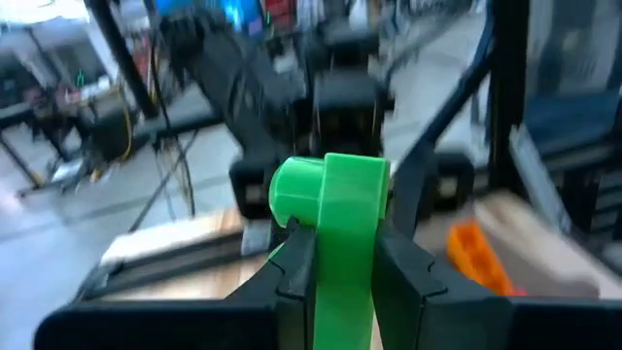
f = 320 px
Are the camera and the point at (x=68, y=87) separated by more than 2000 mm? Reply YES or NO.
YES
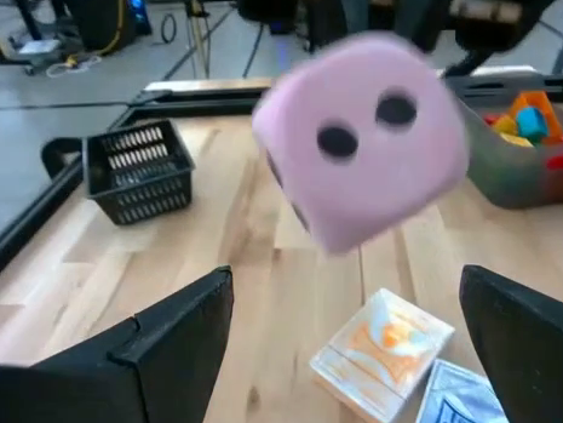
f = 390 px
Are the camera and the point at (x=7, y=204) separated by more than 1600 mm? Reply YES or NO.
YES
